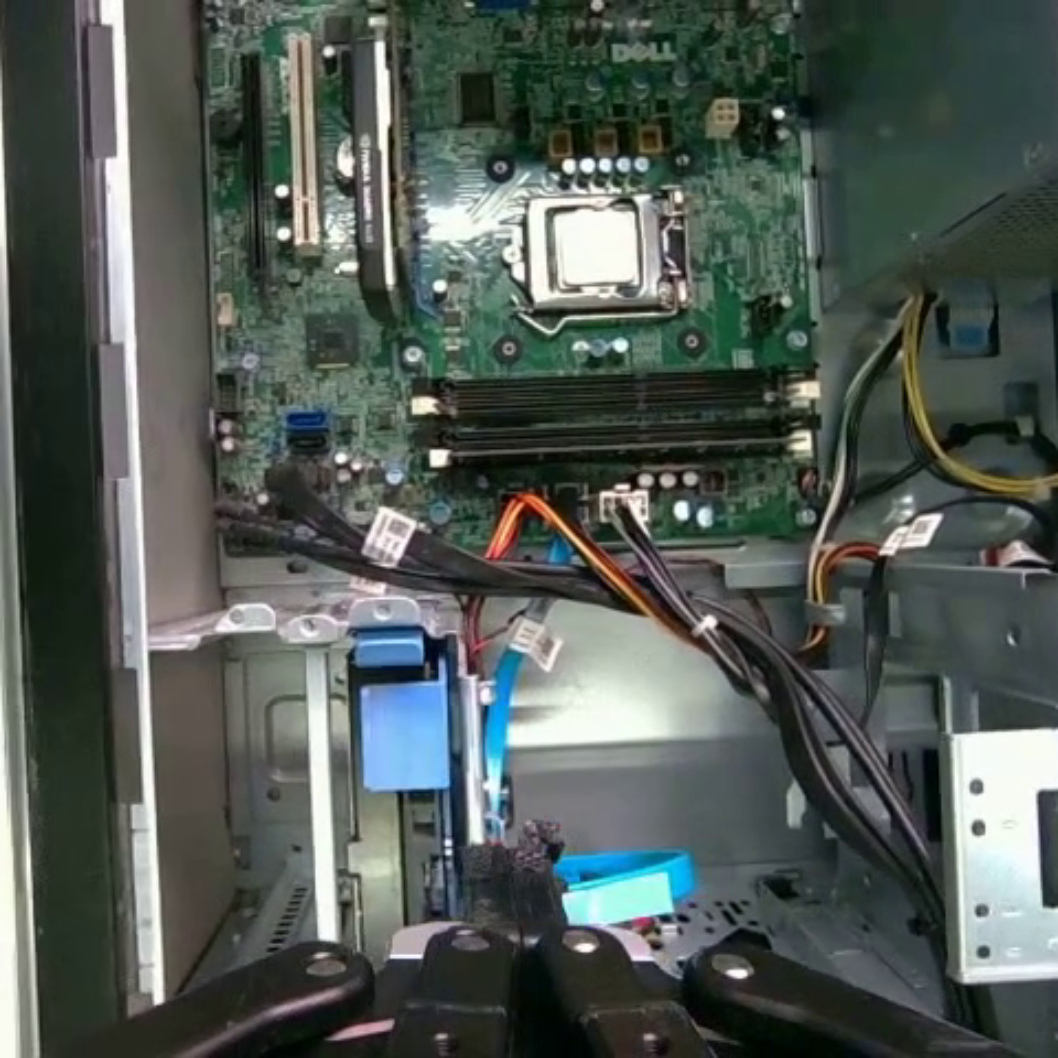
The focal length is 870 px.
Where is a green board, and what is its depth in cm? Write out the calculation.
Position in the image: (508, 87)
Opposite edges: (214, 277), (805, 261)
Span in the image = √((805 - 214)² + (277 - 261)²) = 591 px
Real span ≈ 24.2 cm
Distance from the camera = focal length · real span / span in the image = 870 · 24.2 / 591 = 35.6 cm
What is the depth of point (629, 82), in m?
0.356
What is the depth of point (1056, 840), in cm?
20.9
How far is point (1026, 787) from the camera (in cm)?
20.8
